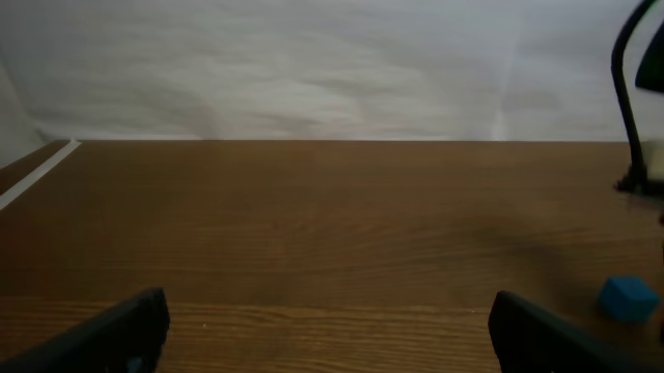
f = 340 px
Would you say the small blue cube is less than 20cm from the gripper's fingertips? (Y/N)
N.
